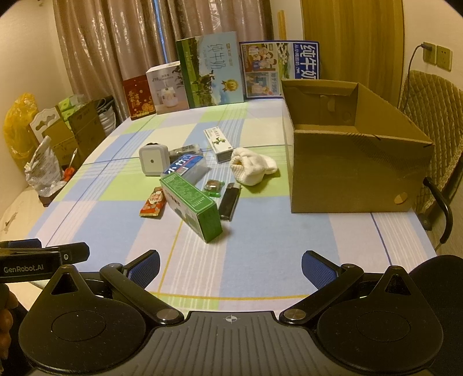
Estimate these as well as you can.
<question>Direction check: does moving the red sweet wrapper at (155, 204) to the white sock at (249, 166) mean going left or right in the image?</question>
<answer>right</answer>
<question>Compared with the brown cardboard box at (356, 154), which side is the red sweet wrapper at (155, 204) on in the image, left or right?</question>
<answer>left</answer>
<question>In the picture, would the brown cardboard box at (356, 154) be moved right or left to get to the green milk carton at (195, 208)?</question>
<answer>left</answer>
